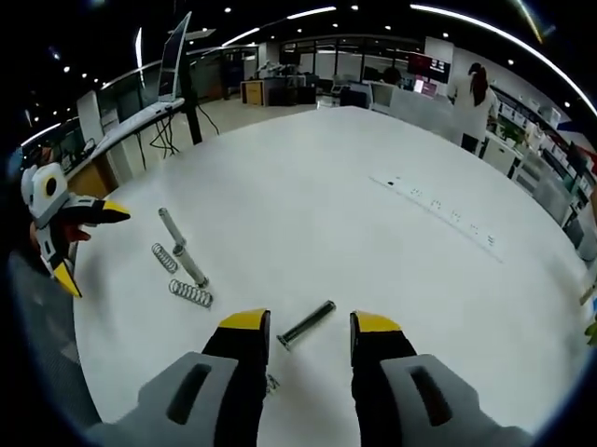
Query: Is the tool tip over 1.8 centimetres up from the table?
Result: yes
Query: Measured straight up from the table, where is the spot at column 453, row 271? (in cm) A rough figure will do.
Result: 0 centimetres
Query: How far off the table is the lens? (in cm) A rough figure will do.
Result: 18 centimetres
